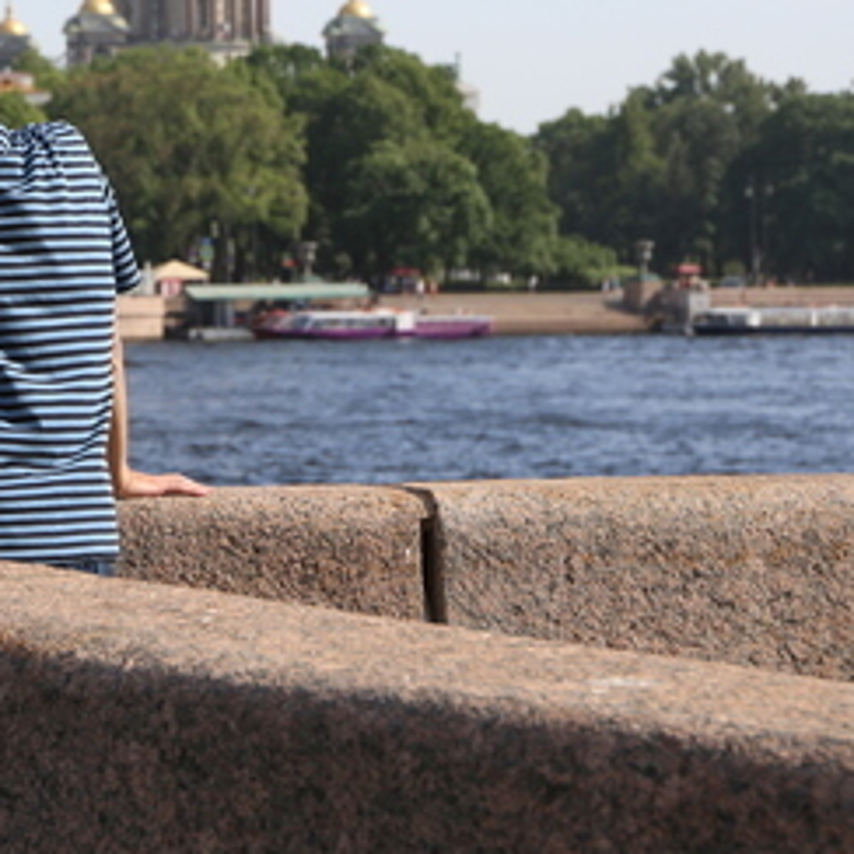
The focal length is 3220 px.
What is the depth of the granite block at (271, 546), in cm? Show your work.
Edge pixels: (120, 524), (421, 555)
Actual size ≈ 37.9 cm
Size in pixels = √((421 − 120)² + (555 − 524)²) = 303 px
Distance from the camera = focal length × actual size ÷ size in pixels = 3220 × 37.9 ÷ 303 = 402.8 cm
